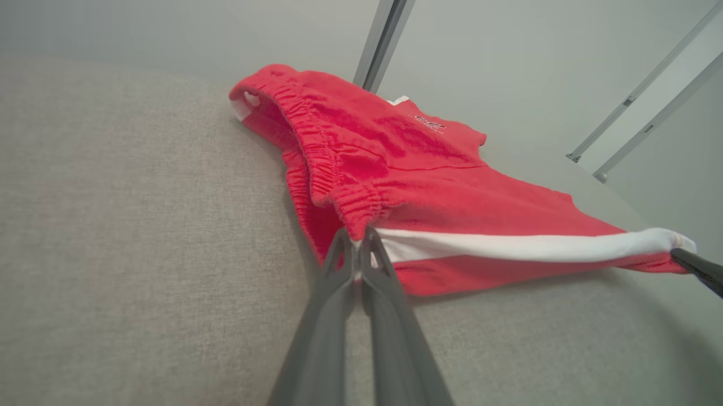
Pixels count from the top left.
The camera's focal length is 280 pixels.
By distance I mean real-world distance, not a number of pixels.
est. distance pixel column 169, row 66 to pixel column 279, row 96:
43.6 cm
proximity winner pixel column 132, row 252 vs pixel column 169, row 66:
pixel column 132, row 252
pixel column 495, row 367 z-depth:
14.6 cm
farther from camera (pixel column 208, row 301 vs pixel column 478, row 72):
pixel column 478, row 72
pixel column 399, row 58 range from camera:
61.2 cm
